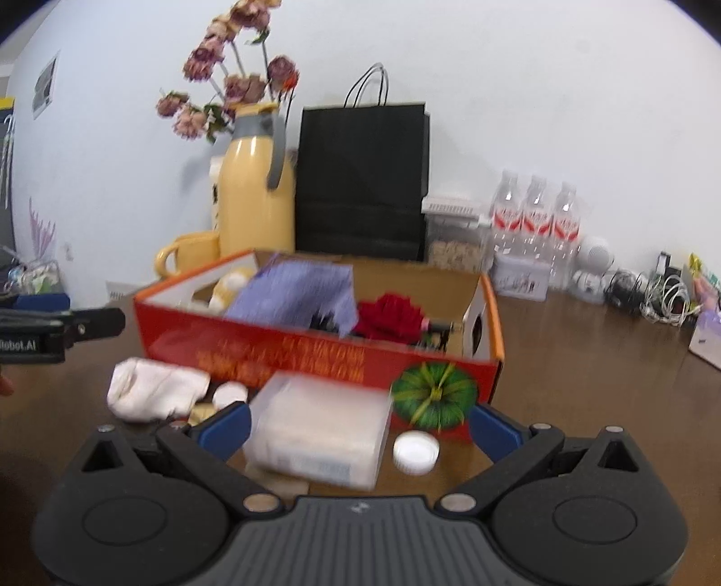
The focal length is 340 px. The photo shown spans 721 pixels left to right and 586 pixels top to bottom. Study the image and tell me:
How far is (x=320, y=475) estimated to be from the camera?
0.586 feet

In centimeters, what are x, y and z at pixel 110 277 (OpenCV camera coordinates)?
(-101.0, -19.4, 106.4)

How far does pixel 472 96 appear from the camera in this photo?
21.16 inches

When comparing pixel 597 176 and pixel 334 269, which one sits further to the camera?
pixel 597 176

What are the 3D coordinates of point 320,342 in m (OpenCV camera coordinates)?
(-0.027, 0.011, 0.220)

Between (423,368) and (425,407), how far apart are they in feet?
0.101

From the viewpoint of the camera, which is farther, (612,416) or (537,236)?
(537,236)

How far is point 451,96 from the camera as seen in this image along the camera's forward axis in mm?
551

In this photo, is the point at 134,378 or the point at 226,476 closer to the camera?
the point at 226,476

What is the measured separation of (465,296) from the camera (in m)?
0.405

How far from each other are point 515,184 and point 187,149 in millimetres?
851

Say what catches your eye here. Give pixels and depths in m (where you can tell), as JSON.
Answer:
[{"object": "white cap", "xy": [415, 450], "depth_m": 0.206}, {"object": "clear plastic box", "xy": [318, 435]}]

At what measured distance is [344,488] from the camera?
0.187m

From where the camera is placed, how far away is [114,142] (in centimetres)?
82.9

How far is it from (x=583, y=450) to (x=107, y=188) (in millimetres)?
1430

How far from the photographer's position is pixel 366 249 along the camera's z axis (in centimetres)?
61.8

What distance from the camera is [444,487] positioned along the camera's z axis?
0.189 m

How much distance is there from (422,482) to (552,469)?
0.434ft
